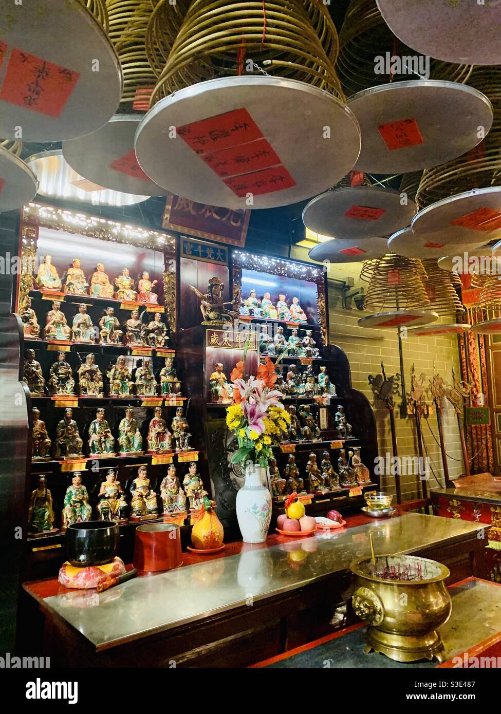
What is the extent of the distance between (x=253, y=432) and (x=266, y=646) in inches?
46.1

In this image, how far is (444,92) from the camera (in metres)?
1.54

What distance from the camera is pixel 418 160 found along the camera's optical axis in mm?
1995

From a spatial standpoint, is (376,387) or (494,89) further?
(376,387)

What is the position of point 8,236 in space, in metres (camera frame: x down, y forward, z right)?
(-0.79, 3.07, -1.57)

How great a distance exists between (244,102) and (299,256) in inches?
156

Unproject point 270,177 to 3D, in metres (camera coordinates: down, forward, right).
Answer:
(-0.63, 1.67, 0.07)

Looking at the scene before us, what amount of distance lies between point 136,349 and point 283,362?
1602 millimetres

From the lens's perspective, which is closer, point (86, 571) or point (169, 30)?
point (169, 30)

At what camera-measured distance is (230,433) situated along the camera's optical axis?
138 inches

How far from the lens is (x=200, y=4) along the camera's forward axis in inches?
54.7

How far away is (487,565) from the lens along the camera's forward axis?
16.0 ft

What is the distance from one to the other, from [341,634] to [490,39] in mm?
2070

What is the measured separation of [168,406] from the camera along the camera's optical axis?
140 inches

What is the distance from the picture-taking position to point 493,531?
4.96 metres

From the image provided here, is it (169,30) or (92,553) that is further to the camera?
(92,553)

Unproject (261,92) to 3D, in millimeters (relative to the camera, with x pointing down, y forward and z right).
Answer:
(-678, 1207, 29)

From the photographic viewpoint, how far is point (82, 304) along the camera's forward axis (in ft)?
10.7

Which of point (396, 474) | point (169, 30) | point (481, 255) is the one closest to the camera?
point (169, 30)

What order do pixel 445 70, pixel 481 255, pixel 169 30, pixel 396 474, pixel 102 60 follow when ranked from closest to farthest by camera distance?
pixel 102 60 → pixel 169 30 → pixel 445 70 → pixel 481 255 → pixel 396 474

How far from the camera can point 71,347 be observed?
3.21 m

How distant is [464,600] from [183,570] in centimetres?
137

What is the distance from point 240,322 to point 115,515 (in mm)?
1964
